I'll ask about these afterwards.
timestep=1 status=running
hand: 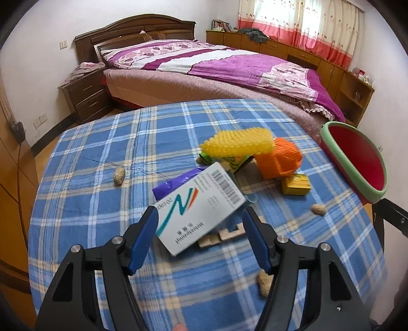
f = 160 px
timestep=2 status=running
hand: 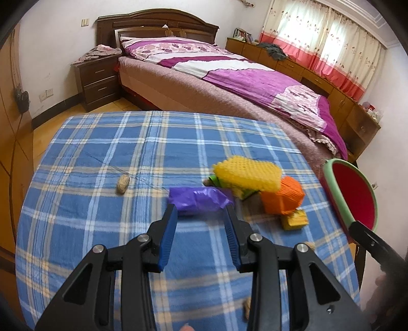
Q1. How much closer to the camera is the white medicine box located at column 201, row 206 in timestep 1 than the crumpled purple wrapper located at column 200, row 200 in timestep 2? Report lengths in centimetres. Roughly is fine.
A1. 4

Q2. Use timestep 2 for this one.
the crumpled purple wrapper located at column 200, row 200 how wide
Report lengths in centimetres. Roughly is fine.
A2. 3

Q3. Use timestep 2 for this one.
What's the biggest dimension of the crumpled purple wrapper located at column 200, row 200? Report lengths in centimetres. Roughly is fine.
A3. 7

